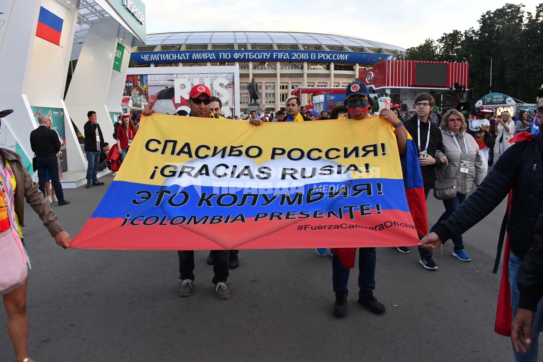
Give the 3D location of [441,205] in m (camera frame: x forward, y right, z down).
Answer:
(7.75, 3.51, 0.51)

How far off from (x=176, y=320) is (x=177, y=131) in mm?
1696

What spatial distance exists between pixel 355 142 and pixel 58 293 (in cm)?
331

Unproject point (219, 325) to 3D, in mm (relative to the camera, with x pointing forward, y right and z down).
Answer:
(3174, -444, 1220)

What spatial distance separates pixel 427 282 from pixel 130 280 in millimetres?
3215

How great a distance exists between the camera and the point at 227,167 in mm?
3404

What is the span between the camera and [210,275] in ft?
14.0

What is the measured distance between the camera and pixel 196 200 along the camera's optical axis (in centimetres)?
319

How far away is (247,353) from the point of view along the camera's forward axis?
2771mm

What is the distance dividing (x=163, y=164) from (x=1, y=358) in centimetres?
186

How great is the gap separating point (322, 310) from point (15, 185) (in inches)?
103

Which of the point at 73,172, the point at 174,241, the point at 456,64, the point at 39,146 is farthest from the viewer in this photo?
the point at 456,64

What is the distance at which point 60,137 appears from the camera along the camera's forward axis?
11.6 meters

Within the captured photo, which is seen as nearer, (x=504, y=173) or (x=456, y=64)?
(x=504, y=173)

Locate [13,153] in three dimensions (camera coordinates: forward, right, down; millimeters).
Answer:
(2514, -1728, -183)

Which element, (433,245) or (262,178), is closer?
(433,245)

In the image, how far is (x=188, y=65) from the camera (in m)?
78.4

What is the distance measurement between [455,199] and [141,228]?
148 inches

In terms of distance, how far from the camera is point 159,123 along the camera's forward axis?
3.55 m

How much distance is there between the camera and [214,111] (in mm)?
5988

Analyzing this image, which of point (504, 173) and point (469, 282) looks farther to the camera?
point (469, 282)

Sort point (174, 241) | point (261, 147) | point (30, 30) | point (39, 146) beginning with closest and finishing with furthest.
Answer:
point (174, 241) < point (261, 147) < point (39, 146) < point (30, 30)

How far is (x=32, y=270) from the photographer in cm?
447
